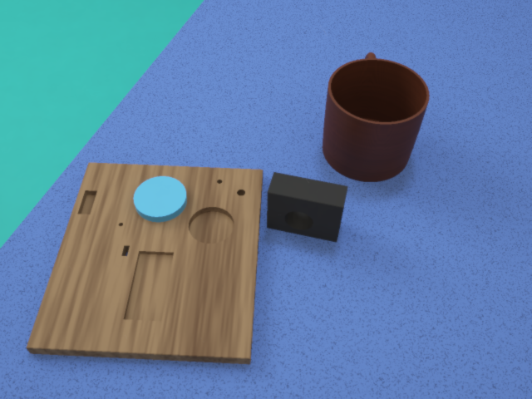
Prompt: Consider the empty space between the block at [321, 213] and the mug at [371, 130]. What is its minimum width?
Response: 5.6 centimeters

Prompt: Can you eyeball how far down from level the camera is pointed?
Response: 51°

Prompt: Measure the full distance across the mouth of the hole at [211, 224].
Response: 4.3 centimeters

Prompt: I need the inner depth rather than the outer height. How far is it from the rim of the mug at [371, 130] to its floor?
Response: 7.9 centimeters

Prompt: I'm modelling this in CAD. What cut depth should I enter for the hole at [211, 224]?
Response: 0.8 centimeters

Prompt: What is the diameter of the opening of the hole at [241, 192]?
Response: 0.8 centimeters

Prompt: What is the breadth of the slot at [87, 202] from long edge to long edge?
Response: 1.2 centimeters

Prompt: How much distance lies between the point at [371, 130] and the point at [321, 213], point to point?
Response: 9.3 centimeters

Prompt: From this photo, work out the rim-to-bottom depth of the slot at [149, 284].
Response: 0.5 centimeters

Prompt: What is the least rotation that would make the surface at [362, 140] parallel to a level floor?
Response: 89°

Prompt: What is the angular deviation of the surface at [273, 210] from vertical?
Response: 0°

